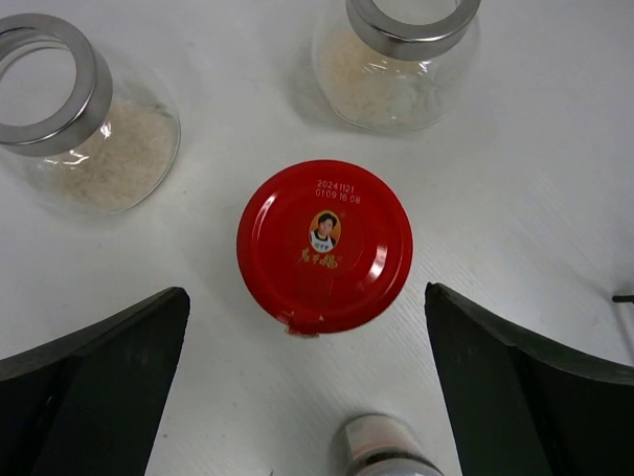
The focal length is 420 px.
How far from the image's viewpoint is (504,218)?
293 millimetres

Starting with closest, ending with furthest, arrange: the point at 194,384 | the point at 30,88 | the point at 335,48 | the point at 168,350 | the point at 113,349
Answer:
the point at 113,349 < the point at 168,350 < the point at 30,88 < the point at 335,48 < the point at 194,384

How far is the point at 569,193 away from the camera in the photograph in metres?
0.30

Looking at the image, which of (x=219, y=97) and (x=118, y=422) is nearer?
(x=118, y=422)

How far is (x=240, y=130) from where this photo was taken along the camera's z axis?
303 mm

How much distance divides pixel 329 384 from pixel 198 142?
0.19 meters

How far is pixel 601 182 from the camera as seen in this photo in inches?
11.72

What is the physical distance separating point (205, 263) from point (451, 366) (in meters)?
0.20

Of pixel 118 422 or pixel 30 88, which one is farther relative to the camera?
pixel 30 88

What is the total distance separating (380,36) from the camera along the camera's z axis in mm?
206

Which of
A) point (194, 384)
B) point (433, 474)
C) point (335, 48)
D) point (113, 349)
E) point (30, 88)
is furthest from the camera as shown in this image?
point (194, 384)

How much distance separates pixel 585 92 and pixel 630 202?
0.09 metres

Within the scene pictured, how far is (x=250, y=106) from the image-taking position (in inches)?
12.06

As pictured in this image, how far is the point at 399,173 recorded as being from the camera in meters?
0.30

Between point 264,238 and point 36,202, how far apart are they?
0.23 m

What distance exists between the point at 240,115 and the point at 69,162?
0.12 m

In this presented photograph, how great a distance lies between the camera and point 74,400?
3.18 inches

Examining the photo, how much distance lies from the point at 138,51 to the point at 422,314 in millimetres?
286

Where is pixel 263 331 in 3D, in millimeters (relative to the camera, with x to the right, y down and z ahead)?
(-36, 63, 278)

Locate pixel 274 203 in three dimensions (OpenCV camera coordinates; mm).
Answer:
(-16, -13, 154)

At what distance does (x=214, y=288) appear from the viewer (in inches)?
11.14

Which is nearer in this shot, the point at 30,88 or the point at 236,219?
the point at 30,88

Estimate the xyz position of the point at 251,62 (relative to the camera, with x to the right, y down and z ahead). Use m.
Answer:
(-0.049, -0.133, 0.313)
